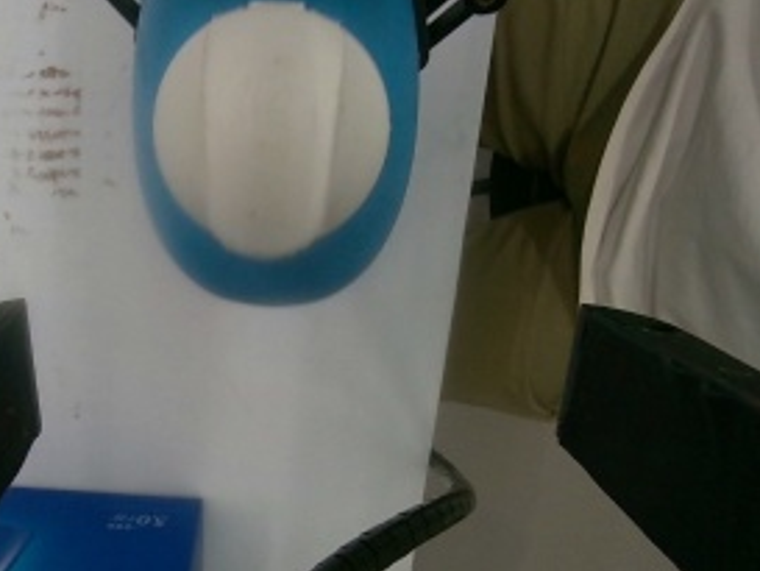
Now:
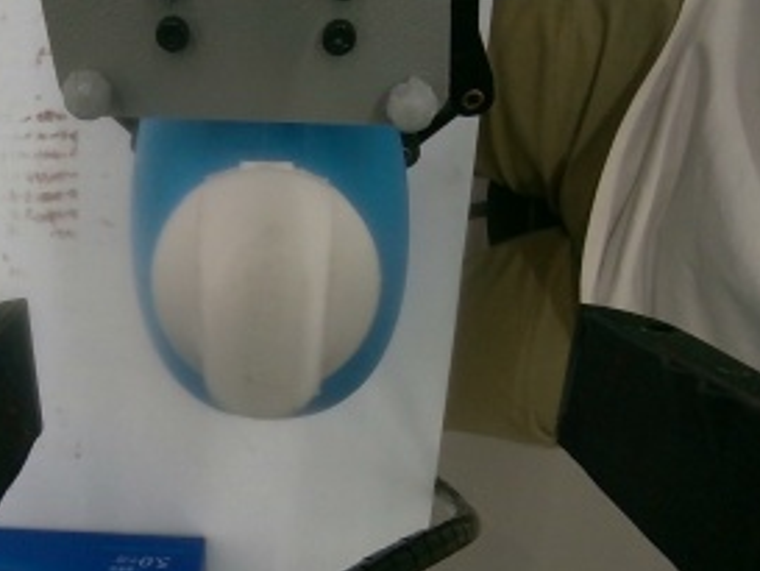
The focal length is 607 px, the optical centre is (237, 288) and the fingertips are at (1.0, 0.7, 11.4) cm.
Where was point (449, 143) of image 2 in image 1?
[457, 87]
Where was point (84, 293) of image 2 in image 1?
[85, 252]
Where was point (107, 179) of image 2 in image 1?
[110, 138]
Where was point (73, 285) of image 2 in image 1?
[74, 244]
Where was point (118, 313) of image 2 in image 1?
[119, 272]
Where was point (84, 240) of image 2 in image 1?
[86, 199]
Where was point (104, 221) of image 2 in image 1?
[106, 180]
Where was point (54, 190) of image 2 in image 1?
[56, 149]
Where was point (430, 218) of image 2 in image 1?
[433, 184]
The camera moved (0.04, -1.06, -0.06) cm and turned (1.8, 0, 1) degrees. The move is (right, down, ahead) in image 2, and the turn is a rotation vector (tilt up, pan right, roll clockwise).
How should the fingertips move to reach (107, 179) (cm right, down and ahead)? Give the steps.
Match in image 1: (110, 138)
Lens distortion: small
With the camera's turn undone = (110, 138) rotated by (-1.8, 0, -1) degrees = (108, 160)
Parallax in y = 160 − 179 = -19 px
Pixels from centre = 160 − 288 = -128 px
Depth = (focal length × move down − pixels from centre × move ahead) / parallax = (607 × (-1.06) − (-128) × (-0.06)) / (-19) = (-643.42 − 7.68) / (-19) = -651.1 / (-19) = 34.3 cm
Right of the camera = (x − centre x) × depth / focal length = (107 − 237) × 34.3 / 607 = -7.3 cm
Down from the camera = (y − centre y) × depth / focal length = (179 − 288) × 34.3 / 607 = -6.2 cm
From the fingertips = (right, down, depth) − fingertips = (-7.3, -6.2, 34.3) − (1.0, 0.7, 11.4) = (-8.3, -6.9, 22.9) cm
Between the fingers? no
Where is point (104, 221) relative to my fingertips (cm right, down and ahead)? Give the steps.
Match in image 1: (106, 180)
Lens distortion: small
With the camera's turn undone = (106, 180) rotated by (-1.8, 0, -1) degrees = (105, 202)
Parallax in y = 202 − 221 = -19 px
Pixels from centre = 202 − 288 = -86 px
Depth = (focal length × move down − pixels from centre × move ahead) / parallax = (607 × (-1.06) − (-86) × (-0.06)) / (-19) = (-643.42 − 5.16) / (-19) = -648.58 / (-19) = 34.1 cm
Right of the camera = (x − centre x) × depth / focal length = (104 − 237) × 34.1 / 607 = -7.5 cm
Down from the camera = (y − centre y) × depth / focal length = (221 − 288) × 34.1 / 607 = -3.8 cm
From the fingertips = (right, down, depth) − fingertips = (-7.5, -3.8, 34.1) − (1.0, 0.7, 11.4) = (-8.5, -4.5, 22.7) cm
Between the fingers? no
